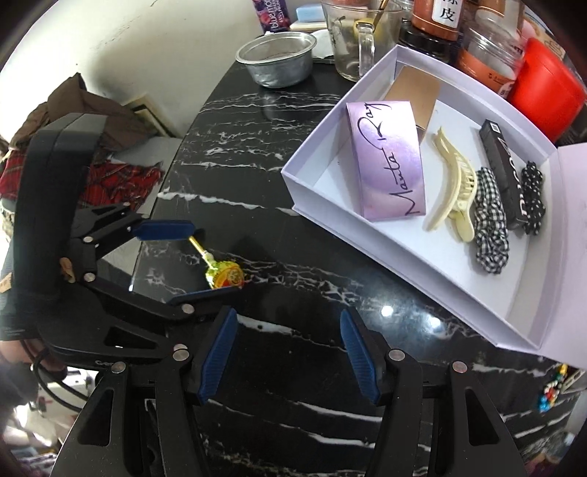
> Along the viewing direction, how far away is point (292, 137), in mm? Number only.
206
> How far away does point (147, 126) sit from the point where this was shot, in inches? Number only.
23.6
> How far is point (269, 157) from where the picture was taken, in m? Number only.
0.206
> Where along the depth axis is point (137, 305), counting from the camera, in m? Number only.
0.093
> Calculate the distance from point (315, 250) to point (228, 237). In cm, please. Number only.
7.7
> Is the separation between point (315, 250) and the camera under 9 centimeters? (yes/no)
no
